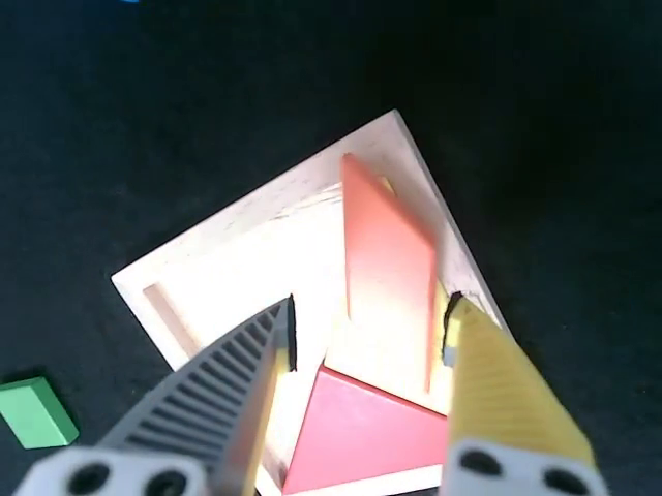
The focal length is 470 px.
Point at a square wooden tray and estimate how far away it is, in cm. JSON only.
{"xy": [249, 211], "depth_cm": 15.7}
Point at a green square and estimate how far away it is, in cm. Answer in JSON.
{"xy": [36, 410], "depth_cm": 23.4}
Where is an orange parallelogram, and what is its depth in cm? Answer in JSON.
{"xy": [388, 258], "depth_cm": 13.6}
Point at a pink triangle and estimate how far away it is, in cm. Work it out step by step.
Pixel: (363, 434)
Endpoints: (301, 429), (426, 467)
Apparent size = sqrt((426 - 301)**2 + (467 - 429)**2) = 131 px
True size ~ 4.8 cm
Distance = focal length * true size / apparent size = 470 * 4.8 / 131 = 17.2 cm
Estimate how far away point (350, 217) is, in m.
0.134
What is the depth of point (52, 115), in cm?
17.3
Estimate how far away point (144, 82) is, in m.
0.156
